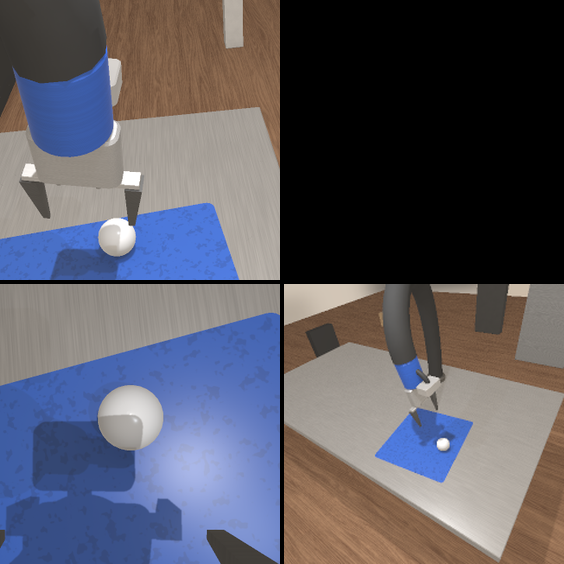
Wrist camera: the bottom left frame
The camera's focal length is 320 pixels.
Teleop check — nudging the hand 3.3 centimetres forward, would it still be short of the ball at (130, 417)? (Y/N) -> Y
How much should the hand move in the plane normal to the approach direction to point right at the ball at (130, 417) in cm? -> right by 1.4 centimetres, then up by 4.0 centimetres
